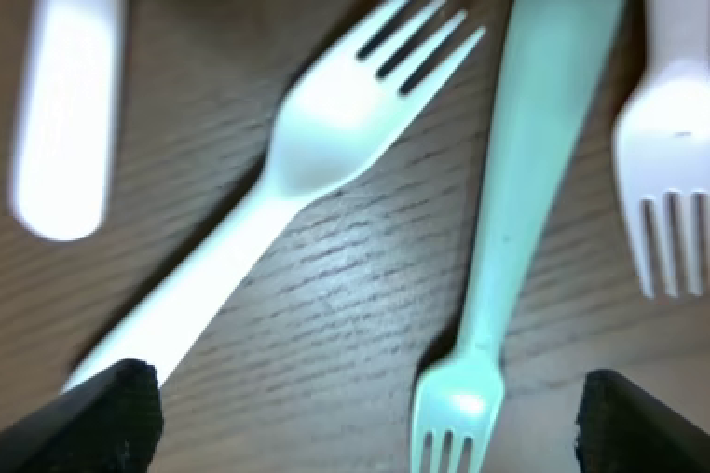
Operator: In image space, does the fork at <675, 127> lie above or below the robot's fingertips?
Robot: above
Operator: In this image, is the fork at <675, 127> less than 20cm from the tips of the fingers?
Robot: yes
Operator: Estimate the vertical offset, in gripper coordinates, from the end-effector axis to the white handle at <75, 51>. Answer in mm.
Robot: up: 43mm
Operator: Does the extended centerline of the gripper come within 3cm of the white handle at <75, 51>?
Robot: no
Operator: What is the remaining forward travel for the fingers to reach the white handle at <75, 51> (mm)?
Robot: 65mm
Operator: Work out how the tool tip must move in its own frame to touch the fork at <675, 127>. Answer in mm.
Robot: right: 72mm; up: 26mm; forward: 63mm
